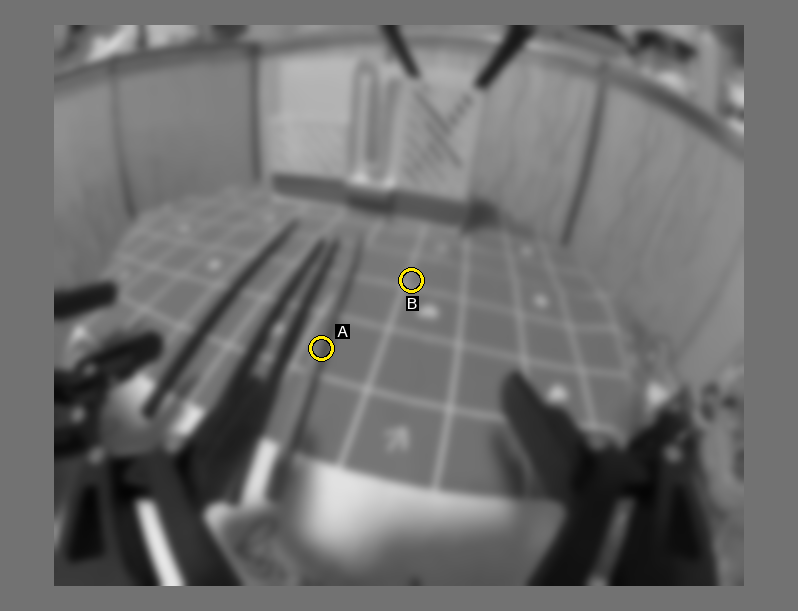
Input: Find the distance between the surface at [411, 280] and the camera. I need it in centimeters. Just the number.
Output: 25.7
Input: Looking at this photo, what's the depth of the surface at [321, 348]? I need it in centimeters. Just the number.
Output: 18.8
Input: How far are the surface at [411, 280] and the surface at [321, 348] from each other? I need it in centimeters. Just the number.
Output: 10.3
